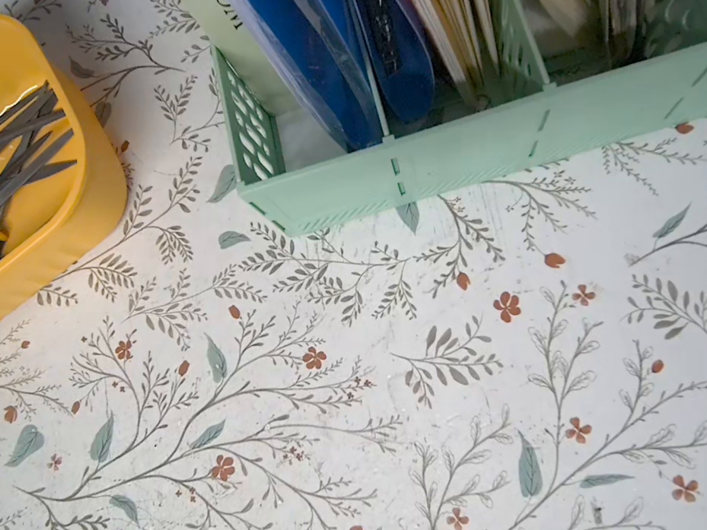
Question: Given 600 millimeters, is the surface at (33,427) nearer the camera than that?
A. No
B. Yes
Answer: B

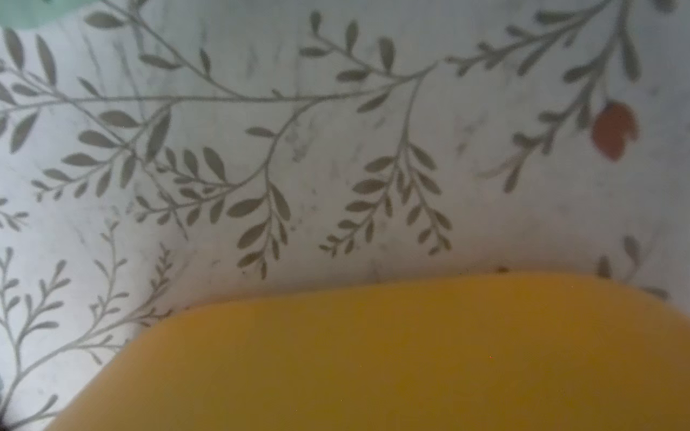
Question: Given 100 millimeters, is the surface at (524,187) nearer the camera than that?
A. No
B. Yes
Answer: B

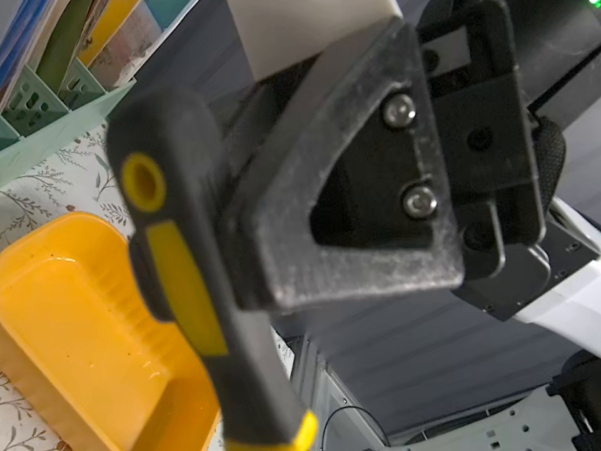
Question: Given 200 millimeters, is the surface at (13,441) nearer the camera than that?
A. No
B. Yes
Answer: A

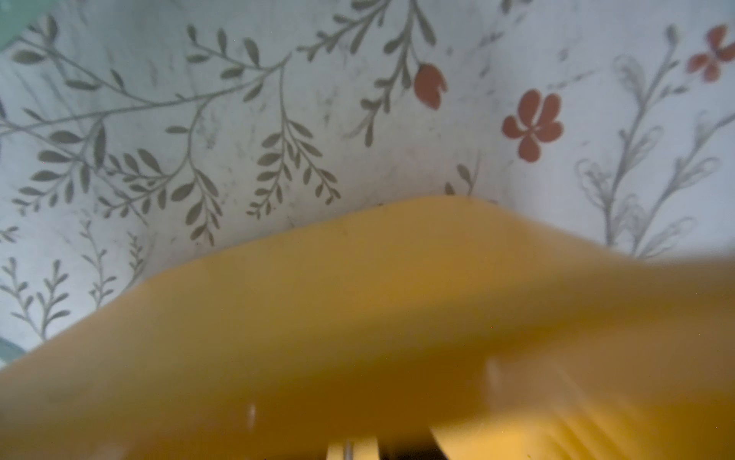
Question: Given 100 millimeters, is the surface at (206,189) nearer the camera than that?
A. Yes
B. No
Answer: A

